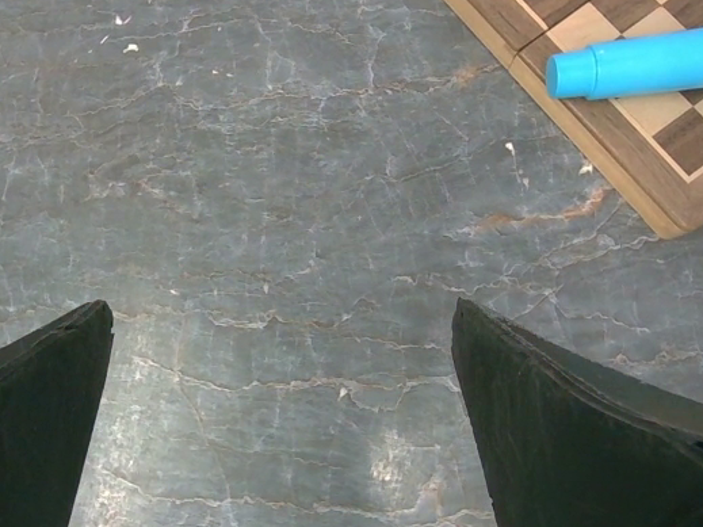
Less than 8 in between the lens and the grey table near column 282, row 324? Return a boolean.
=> False
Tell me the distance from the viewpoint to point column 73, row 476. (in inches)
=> Looks like 4.7 in.
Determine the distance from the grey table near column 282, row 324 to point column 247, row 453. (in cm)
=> They're about 8.0 cm apart.
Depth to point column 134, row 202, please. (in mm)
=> The depth is 376 mm.
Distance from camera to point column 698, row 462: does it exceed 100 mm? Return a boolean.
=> False
